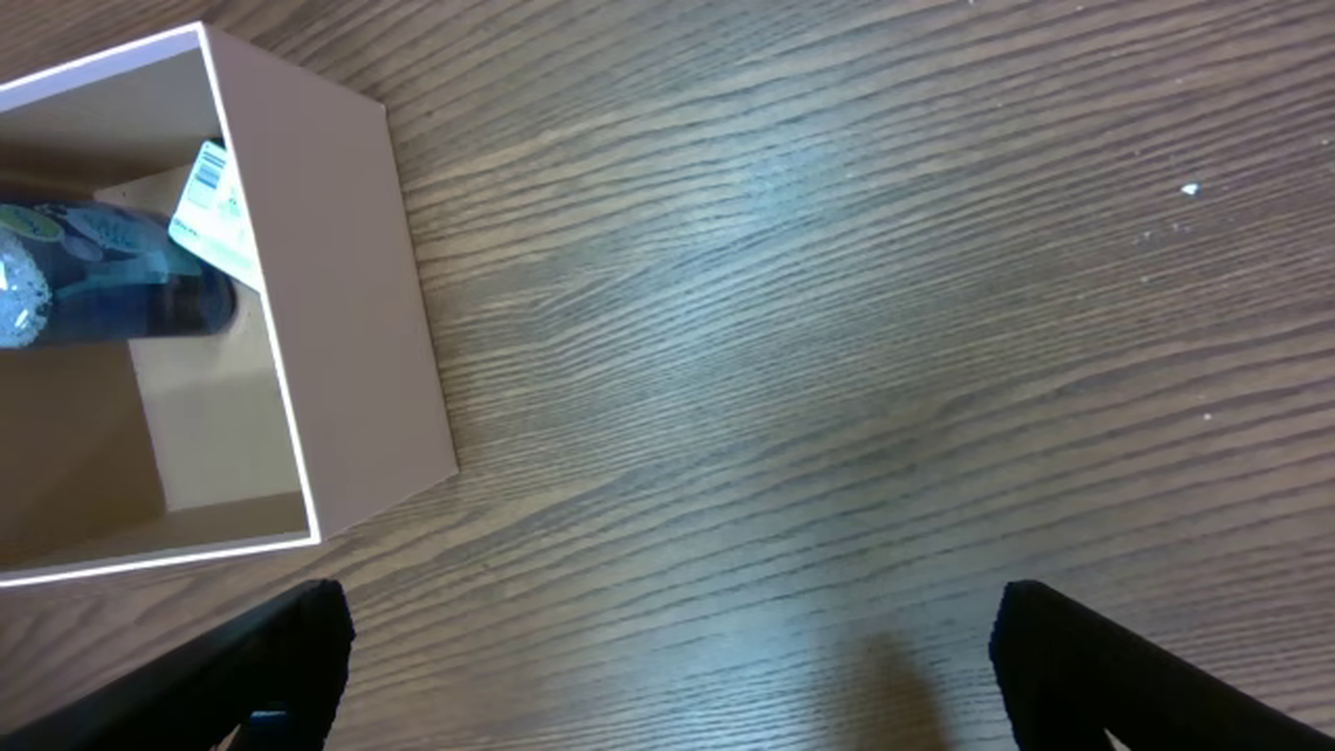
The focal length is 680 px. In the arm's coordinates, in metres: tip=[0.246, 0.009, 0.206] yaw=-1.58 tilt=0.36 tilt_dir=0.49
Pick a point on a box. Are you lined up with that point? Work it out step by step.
Box: pixel (201, 447)
Going straight down, the gripper lands at: (749, 398)
Offset right in the image ≈ -0.299 m
Offset up in the image ≈ -0.037 m
Image right, in the arm's axes = (cos(yaw), sin(yaw)) = (cos(-1.58), sin(-1.58)) = (-0.009, -1.000)
Image up, in the arm's axes = (-sin(yaw), cos(yaw)) = (1.000, -0.009)
Move = offset right × image right + offset up × image up = -0.299 × (-0.009, -1.000) + (-0.037) × (1.000, -0.009) = (-0.034, 0.299) m
New position = tip + move = (0.246, 0.009) + (-0.034, 0.299) = (0.212, 0.308) m
Length of the move = √((-0.034)² + 0.299²) = 0.301 m
Lined up (within 0.02 m)? 0.301 ≥ 0.02, so no
